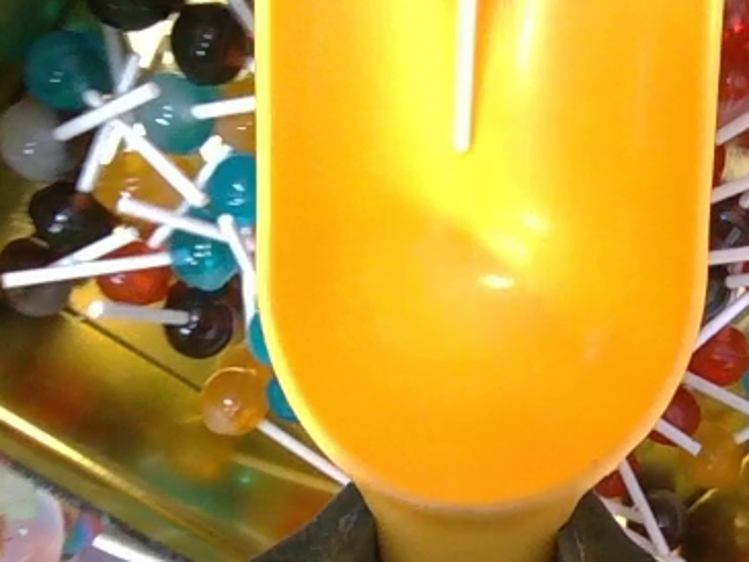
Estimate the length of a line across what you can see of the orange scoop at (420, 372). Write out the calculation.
True size ~ 5.2 cm
Edges: (278, 372), (680, 372)
Size in the image = 680 - 278 = 402 px
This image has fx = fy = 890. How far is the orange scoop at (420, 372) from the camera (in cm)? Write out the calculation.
Depth = focal length * true size / size in the image = 890 * 5.2 / 402 = 11.5 cm
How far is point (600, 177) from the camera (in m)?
0.123
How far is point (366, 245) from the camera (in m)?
0.123
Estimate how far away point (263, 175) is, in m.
0.115
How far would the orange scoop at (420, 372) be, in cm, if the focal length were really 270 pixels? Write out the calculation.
Depth = focal length * true size / size in the image = 270 * 5.2 / 402 = 3.5 cm
